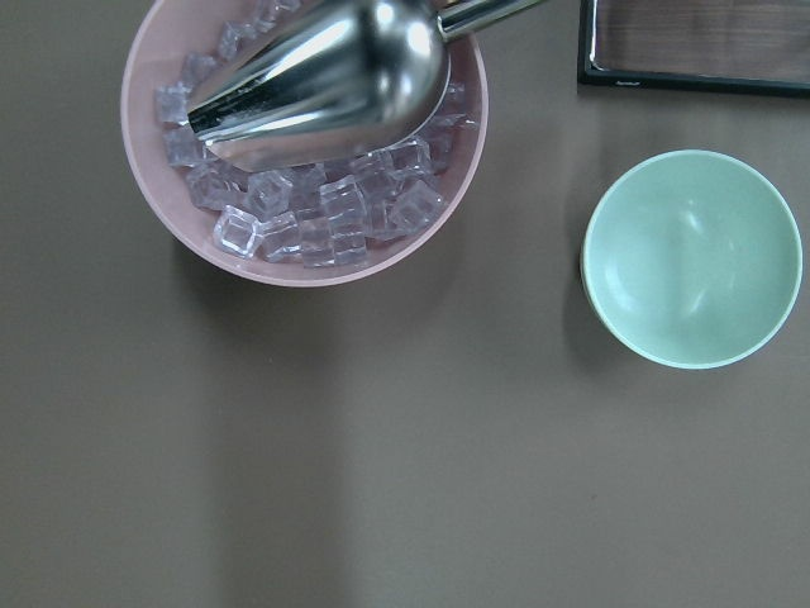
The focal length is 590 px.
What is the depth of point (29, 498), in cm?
39.9
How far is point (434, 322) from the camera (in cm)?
40.9
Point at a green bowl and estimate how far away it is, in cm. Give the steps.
Position in the image: (692, 261)
Opposite edges: (644, 357), (741, 162)
Size in the image = √((741 − 644)² + (357 − 162)²) = 218 px
Actual size ≈ 13.6 cm
Distance = focal length × actual size ÷ size in the image = 590 × 13.6 ÷ 218 = 36.8 cm
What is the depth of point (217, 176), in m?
0.35
